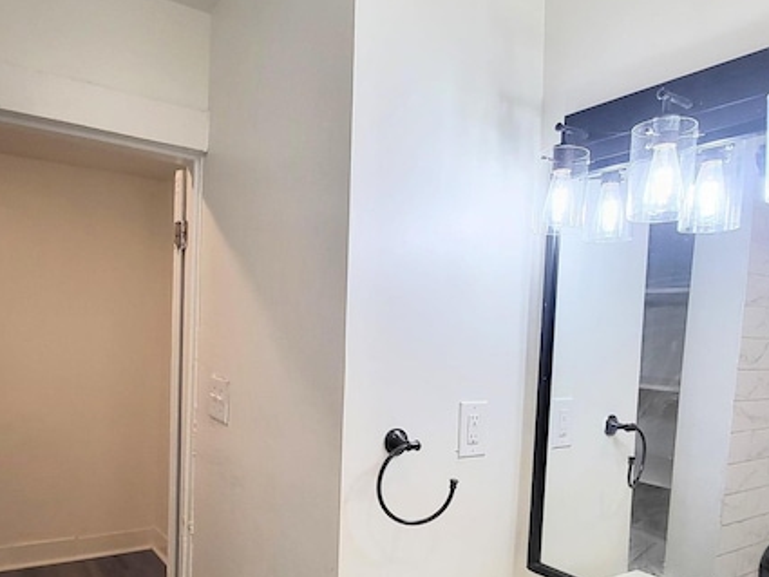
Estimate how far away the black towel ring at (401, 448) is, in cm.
124.6
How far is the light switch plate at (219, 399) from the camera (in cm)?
179.0
